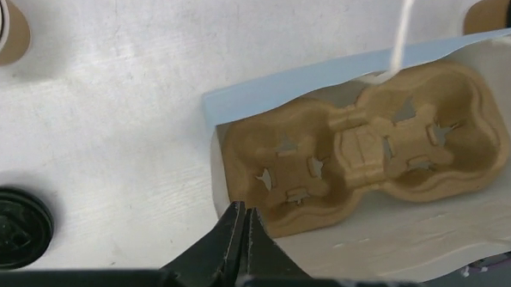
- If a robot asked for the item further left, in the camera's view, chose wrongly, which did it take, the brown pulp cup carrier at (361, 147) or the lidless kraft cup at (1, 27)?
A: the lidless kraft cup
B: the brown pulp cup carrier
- B
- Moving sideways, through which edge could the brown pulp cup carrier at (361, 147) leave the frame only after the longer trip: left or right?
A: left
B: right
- A
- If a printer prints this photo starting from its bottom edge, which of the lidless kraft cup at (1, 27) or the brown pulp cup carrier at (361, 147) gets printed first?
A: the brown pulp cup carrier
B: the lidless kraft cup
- A
